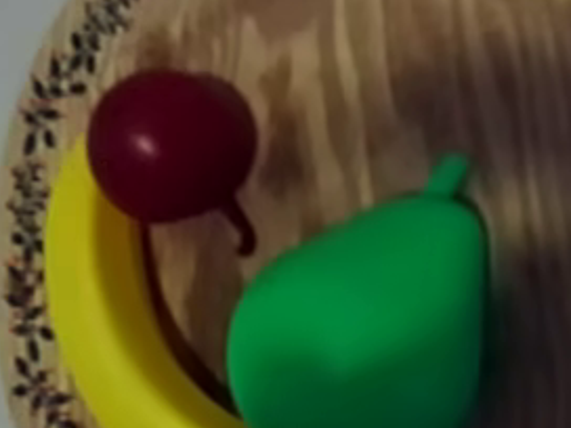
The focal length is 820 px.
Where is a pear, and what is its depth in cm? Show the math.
Pixel: (355, 334)
Opposite edges: (248, 424), (485, 284)
Size in the image = √((485 - 248)² + (424 - 284)²) = 275 px
True size ≈ 7.0 cm
Depth = focal length × true size / size in the image = 820 × 7.0 / 275 = 20.9 cm
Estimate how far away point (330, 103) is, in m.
0.247
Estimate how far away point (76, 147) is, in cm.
24.7
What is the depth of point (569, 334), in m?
0.225
